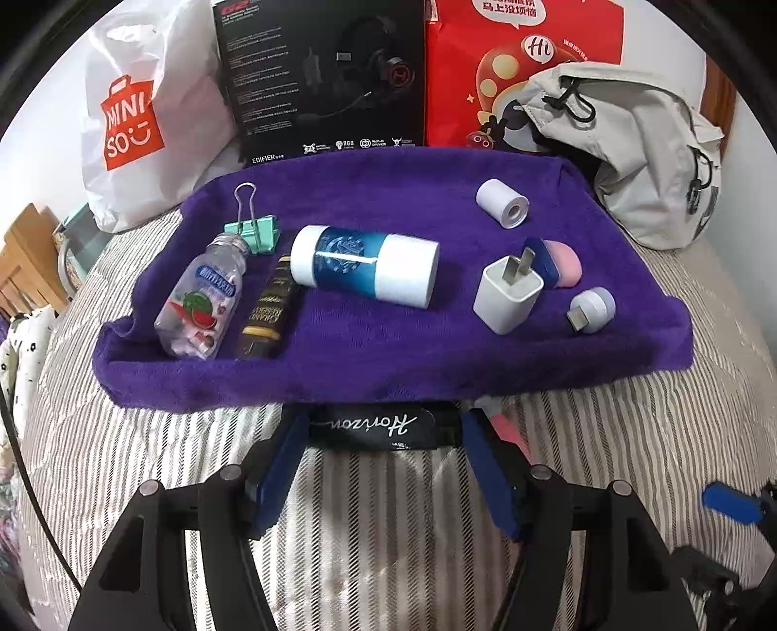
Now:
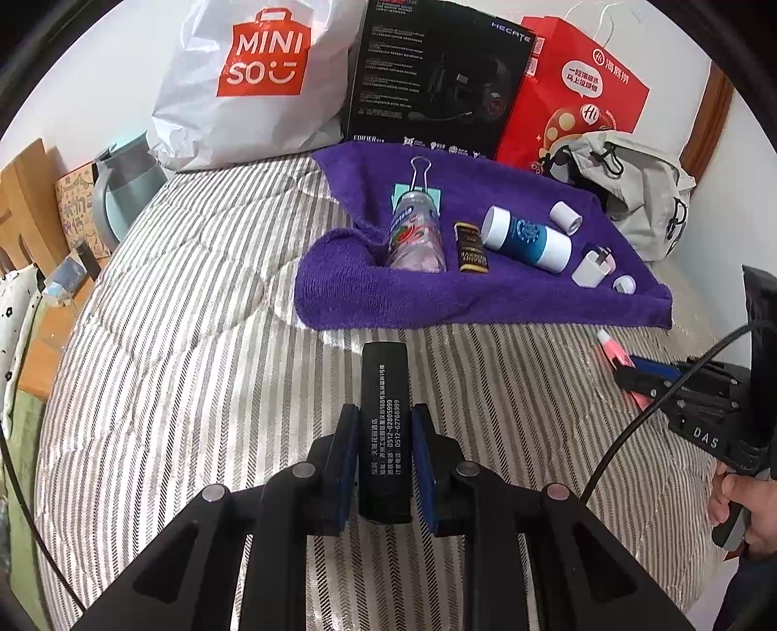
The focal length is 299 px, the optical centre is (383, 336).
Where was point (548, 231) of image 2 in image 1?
[387, 246]
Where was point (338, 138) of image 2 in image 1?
[236, 166]
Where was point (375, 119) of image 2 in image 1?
[266, 135]
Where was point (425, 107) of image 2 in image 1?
[312, 104]
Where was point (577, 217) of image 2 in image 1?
[515, 199]
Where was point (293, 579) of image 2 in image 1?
on the gripper
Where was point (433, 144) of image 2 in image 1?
[339, 144]
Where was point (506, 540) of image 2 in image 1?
on the gripper
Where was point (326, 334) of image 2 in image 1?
[127, 412]
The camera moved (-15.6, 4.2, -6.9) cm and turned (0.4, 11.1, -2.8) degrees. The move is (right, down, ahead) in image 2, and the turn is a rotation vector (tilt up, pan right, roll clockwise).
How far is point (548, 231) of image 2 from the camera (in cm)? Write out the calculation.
Same point in image 1: (387, 246)
Lens distortion: too large to triangulate
Estimated depth ~ 20.4 cm
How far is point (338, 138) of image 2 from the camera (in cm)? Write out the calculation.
Same point in image 1: (236, 166)
Lens distortion: too large to triangulate
Estimated depth ~ 31.4 cm
